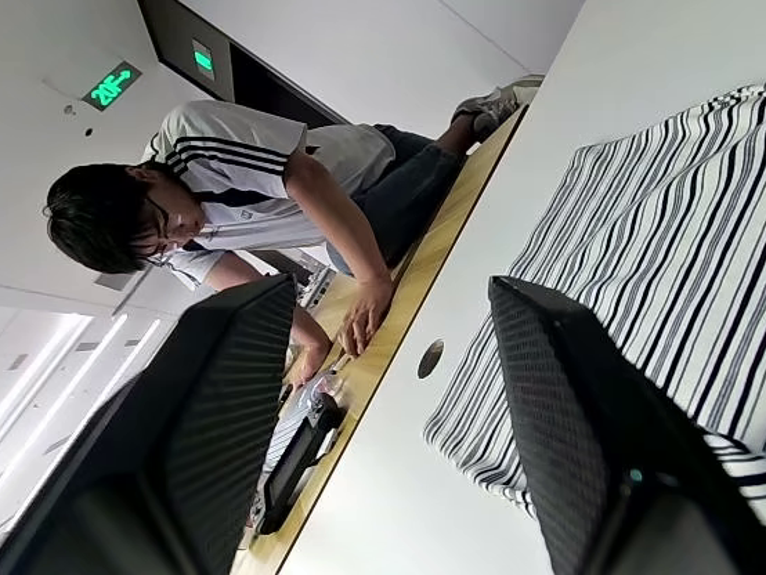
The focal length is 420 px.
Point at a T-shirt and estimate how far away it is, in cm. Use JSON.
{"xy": [227, 149], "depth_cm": 86.3}
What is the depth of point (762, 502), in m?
0.13
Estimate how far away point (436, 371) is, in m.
0.44
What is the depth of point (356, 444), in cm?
51.9
